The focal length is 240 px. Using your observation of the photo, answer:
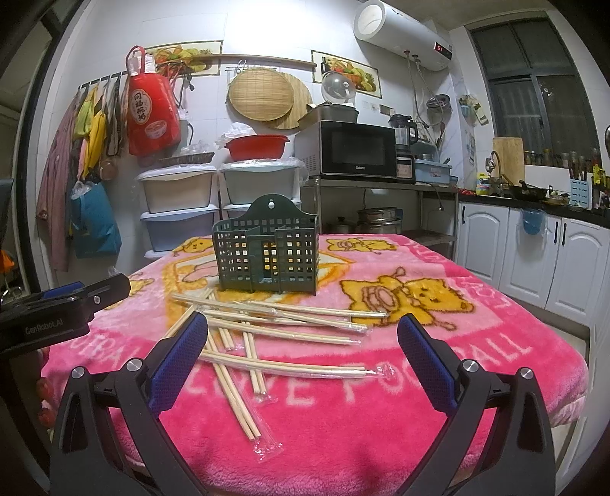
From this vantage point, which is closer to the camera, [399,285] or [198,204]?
[399,285]

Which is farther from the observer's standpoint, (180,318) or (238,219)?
(238,219)

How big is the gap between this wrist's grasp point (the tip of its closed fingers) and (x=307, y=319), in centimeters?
16.0

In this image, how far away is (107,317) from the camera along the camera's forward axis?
10.65 inches

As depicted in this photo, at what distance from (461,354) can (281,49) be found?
1.701 m

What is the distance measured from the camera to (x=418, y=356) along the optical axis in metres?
0.083

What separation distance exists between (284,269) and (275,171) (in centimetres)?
65.5

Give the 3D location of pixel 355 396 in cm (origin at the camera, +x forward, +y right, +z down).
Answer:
(16.6, 4.5, 12.2)

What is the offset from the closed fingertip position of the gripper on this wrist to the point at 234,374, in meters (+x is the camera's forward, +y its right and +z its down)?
(0.065, -0.066, 0.081)

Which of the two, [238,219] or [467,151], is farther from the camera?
[467,151]

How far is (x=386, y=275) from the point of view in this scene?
0.433m

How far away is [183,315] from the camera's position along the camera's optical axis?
11.42 inches

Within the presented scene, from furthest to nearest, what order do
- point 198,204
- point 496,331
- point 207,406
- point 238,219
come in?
point 198,204 → point 238,219 → point 496,331 → point 207,406

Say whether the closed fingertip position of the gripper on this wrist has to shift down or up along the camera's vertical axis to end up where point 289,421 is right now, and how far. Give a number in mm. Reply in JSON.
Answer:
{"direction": "down", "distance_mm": 93}

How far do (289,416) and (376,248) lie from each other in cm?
56.0

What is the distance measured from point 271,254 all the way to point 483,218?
1584 millimetres

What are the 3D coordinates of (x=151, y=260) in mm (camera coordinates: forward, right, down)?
(829, -629, 39)

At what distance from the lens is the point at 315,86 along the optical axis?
1245 millimetres

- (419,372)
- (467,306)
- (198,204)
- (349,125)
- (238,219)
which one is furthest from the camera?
(349,125)

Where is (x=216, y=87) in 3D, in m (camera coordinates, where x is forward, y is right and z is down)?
(1.023, -0.486, -0.925)

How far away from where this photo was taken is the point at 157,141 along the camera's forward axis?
83.6 cm

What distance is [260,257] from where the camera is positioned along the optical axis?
1.227 ft

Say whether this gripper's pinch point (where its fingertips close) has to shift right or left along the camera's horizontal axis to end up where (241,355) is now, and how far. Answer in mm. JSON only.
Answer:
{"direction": "left", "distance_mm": 66}

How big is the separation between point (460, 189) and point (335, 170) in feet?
3.807

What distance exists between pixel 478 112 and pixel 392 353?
7.918 feet

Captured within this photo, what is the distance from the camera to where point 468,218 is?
136.6 centimetres

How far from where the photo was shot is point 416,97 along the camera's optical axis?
1.544 m
